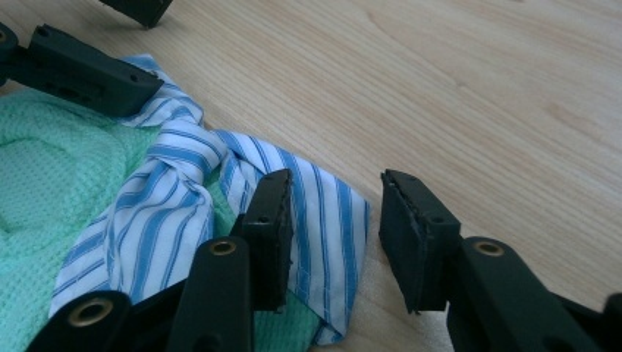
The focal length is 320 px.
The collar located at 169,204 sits 0.09 m from the camera.
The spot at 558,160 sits 0.12 m from the camera.
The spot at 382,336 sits 0.10 m from the camera.
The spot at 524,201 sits 0.11 m from the camera.
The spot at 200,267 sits 0.06 m from the camera.
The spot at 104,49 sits 0.16 m from the camera.
